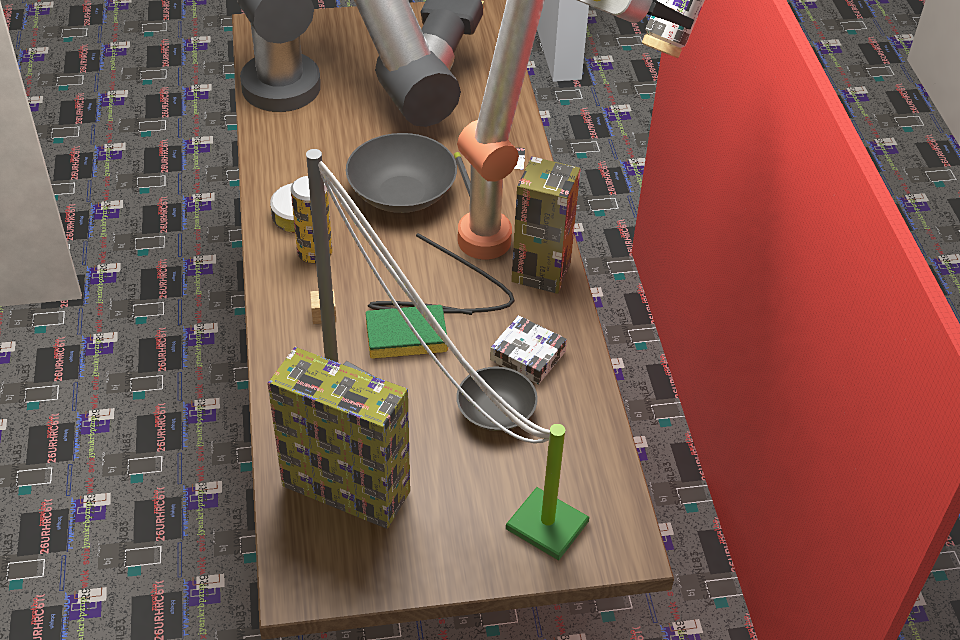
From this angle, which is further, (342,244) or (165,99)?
(165,99)

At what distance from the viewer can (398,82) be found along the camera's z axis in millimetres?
2117

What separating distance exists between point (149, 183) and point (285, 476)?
1663 millimetres

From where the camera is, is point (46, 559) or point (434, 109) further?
point (46, 559)

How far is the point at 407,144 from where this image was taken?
2.145 m

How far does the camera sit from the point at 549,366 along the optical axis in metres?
1.862

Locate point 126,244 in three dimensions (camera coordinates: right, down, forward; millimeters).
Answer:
(-804, -172, 3047)

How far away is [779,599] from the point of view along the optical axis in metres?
2.259

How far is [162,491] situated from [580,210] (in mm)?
1185

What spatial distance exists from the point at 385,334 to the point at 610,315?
113.5 centimetres

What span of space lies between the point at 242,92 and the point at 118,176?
104.3cm

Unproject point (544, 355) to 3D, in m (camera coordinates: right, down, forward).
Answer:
(0.089, 0.049, 1.855)

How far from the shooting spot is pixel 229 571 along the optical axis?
2.469 m

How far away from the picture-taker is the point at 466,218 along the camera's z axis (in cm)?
203.1

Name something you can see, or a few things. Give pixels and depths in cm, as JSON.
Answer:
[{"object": "bowl", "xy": [506, 388], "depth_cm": 184.0}, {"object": "sponge", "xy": [399, 336], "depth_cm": 187.7}]

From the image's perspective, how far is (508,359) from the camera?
185.8cm

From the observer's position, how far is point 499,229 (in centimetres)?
201.4

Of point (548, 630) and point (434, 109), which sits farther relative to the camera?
point (548, 630)
